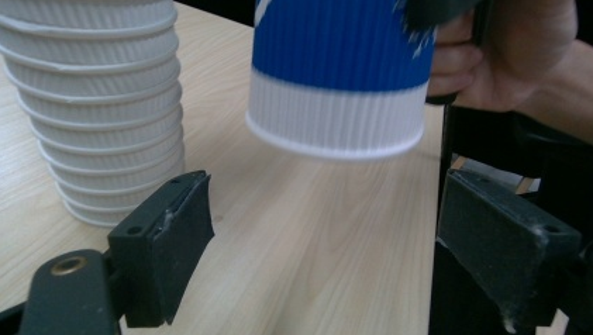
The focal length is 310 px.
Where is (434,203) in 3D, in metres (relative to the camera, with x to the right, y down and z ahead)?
(0.124, 0.032, 0.274)

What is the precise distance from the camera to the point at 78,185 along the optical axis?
0.556ft

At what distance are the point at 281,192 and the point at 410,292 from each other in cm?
11.7

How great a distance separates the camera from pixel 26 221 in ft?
0.61

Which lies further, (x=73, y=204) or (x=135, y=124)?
(x=73, y=204)

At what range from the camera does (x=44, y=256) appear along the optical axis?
0.562 feet

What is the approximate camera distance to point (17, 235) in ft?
0.58

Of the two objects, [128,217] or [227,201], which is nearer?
[128,217]

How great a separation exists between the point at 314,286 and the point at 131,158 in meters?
0.13

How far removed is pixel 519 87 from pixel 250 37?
0.41 meters

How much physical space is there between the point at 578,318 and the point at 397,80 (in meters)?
0.07

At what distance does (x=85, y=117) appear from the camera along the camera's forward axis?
142 millimetres

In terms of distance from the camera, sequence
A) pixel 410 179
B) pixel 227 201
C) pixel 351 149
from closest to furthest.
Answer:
1. pixel 351 149
2. pixel 227 201
3. pixel 410 179

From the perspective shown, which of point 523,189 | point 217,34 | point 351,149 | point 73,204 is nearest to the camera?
point 351,149

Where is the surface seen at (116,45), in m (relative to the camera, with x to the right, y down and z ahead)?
(-0.076, -0.052, 0.129)

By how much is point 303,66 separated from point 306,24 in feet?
0.04

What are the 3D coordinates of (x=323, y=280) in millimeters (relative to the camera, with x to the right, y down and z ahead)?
(17, 72, 194)

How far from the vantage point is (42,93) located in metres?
0.13

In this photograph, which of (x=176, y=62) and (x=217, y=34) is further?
(x=217, y=34)

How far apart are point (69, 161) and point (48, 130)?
0.061 ft

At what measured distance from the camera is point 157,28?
0.453 feet

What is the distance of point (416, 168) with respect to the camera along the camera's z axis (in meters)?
0.31

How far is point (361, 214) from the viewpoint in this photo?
9.68 inches
